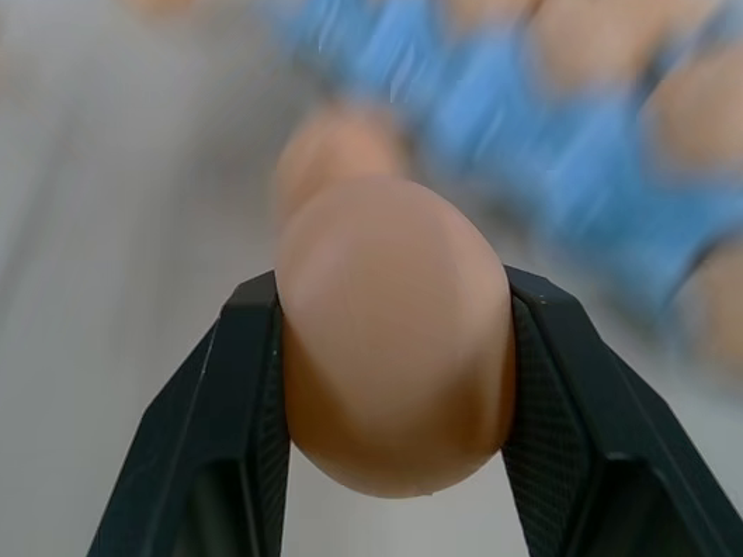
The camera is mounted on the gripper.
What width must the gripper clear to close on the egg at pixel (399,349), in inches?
1.2in

